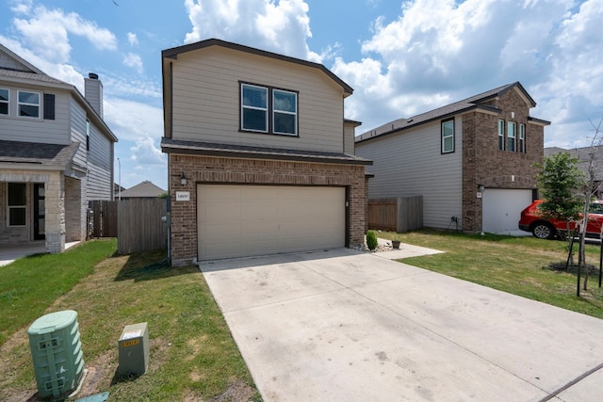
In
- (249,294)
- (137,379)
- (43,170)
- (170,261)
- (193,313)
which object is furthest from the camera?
(43,170)

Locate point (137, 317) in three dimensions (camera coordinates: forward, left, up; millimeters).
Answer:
(4367, 2525, -1795)

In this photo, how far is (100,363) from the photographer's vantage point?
3.23m

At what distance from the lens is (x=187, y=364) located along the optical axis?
3141 millimetres

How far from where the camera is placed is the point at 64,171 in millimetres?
9617

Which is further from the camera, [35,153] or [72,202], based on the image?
[72,202]

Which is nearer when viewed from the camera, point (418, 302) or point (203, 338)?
point (203, 338)

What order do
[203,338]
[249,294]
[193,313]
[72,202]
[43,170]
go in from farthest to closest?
[72,202] → [43,170] → [249,294] → [193,313] → [203,338]

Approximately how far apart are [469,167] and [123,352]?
15185mm

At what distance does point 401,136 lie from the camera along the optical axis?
695 inches

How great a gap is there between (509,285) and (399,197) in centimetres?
1094

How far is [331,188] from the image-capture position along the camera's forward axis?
9750 mm

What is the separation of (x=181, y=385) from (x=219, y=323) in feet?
4.40

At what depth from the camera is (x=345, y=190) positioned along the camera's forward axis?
32.7 feet

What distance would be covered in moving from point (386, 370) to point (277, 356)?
1225mm

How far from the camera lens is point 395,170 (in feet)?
59.3

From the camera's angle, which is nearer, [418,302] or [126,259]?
[418,302]

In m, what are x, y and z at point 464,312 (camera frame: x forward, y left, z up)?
(4.58, -2.63, -1.79)

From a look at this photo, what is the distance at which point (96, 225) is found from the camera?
13555 millimetres

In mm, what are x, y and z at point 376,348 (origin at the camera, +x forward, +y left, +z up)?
(3465, -913, -1803)

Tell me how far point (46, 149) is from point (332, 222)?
10.7 meters

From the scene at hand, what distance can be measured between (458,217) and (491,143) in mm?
3990

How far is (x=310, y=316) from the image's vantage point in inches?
172
